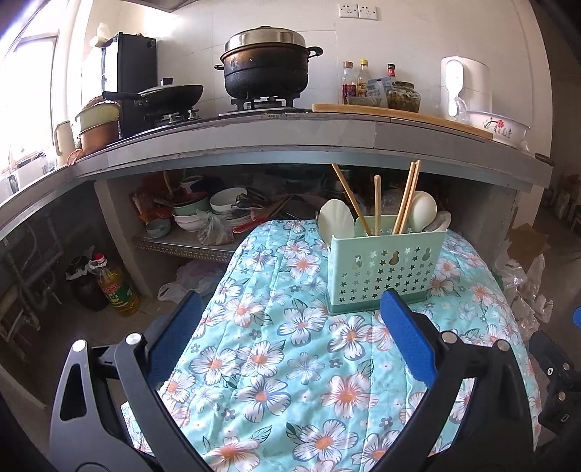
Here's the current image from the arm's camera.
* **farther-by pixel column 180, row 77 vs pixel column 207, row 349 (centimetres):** 59.4
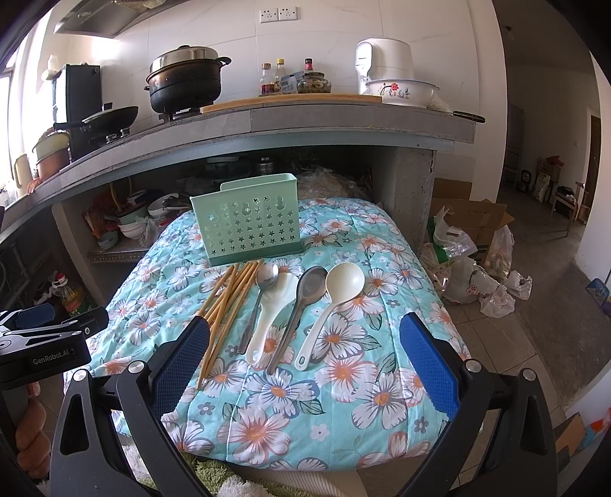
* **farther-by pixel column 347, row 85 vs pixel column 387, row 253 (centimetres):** 46.8
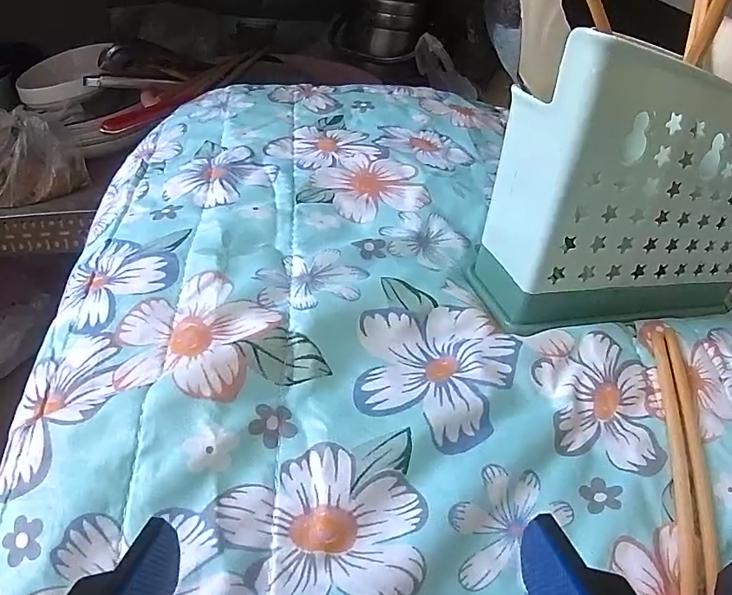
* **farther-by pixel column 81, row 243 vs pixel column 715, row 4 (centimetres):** 38.1
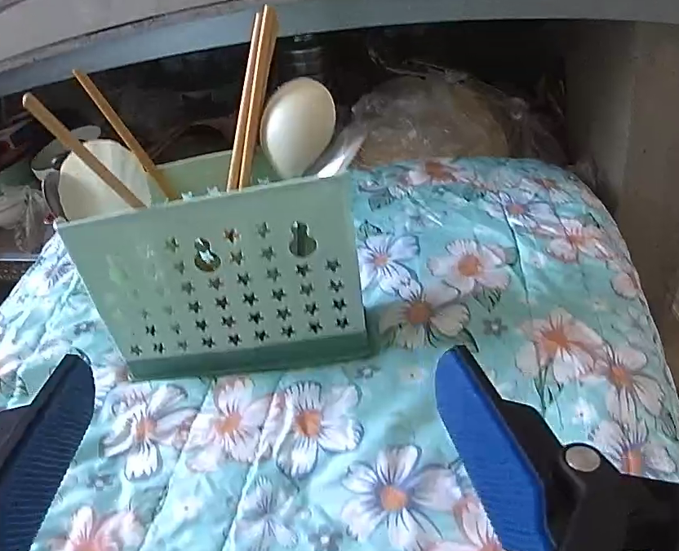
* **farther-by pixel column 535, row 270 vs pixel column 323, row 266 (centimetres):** 7.1
